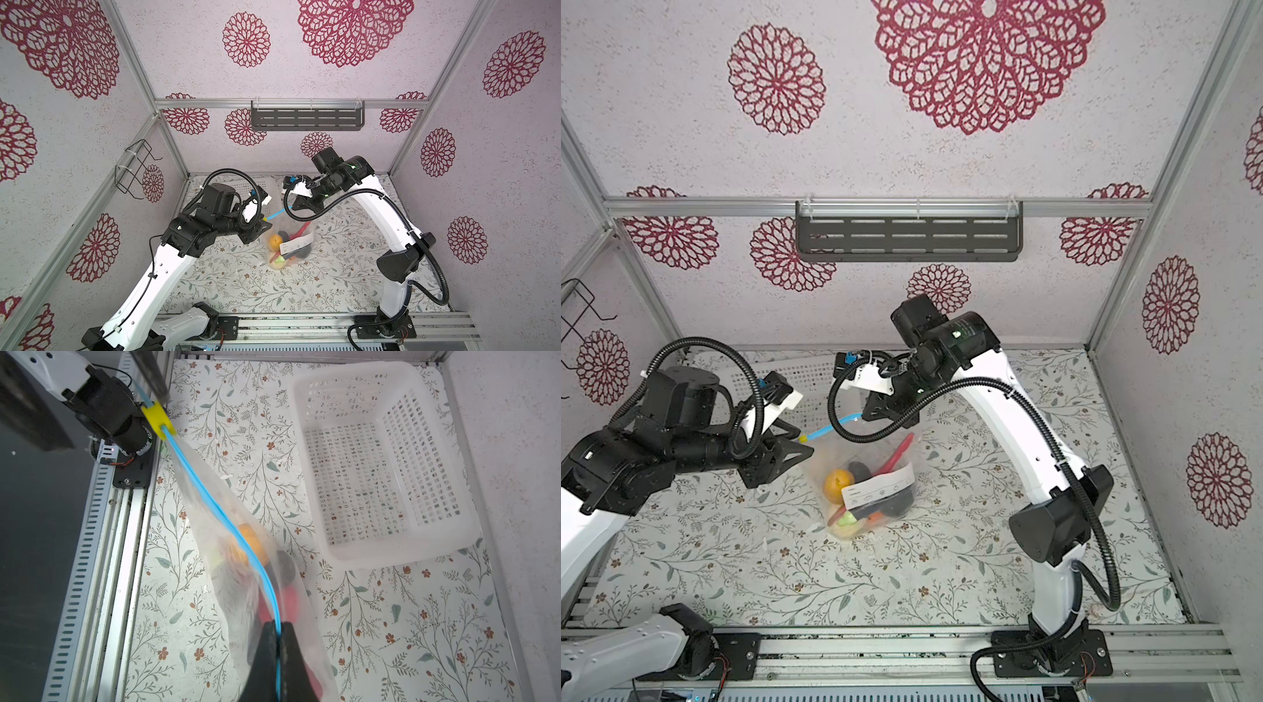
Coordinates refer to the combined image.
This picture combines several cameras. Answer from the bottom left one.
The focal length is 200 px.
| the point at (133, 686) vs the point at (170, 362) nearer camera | the point at (133, 686) |
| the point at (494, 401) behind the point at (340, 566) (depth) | 0.150 m |
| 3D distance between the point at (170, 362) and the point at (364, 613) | 0.702 m |
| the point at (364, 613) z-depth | 0.374 m |
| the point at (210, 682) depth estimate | 0.339 m |
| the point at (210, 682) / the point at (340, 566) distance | 0.293 m |
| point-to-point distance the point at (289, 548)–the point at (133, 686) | 0.350 m |
